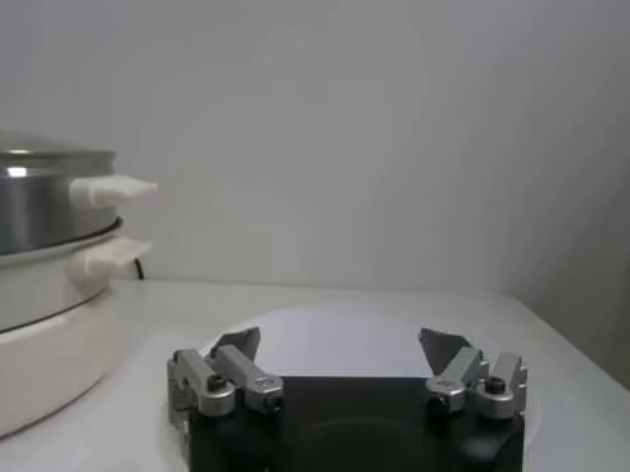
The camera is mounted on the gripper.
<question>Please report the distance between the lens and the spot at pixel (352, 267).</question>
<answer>714mm</answer>
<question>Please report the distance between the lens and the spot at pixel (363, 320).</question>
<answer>581mm</answer>
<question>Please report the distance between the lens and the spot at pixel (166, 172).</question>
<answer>696mm</answer>
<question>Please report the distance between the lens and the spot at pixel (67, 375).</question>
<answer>358mm</answer>
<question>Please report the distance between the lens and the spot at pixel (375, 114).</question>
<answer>658mm</answer>
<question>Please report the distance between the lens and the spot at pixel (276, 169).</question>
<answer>685mm</answer>
